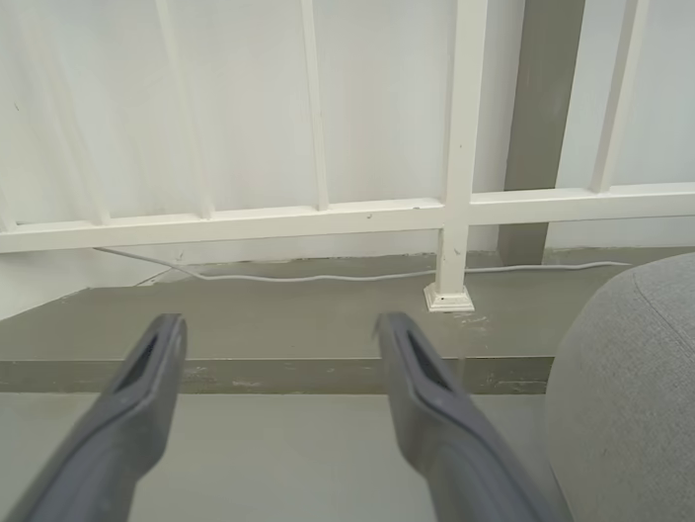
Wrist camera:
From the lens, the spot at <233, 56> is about 0.877m away.
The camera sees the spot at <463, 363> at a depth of 0.730m.
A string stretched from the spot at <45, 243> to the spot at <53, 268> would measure 0.143m.
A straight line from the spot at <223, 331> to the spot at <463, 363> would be 0.379m long.
